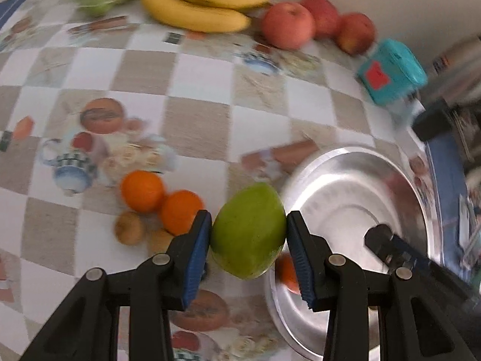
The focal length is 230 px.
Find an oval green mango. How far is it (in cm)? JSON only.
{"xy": [248, 231], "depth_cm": 10.4}
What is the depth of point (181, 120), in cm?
21.3
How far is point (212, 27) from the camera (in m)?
0.253
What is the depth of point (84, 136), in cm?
18.0
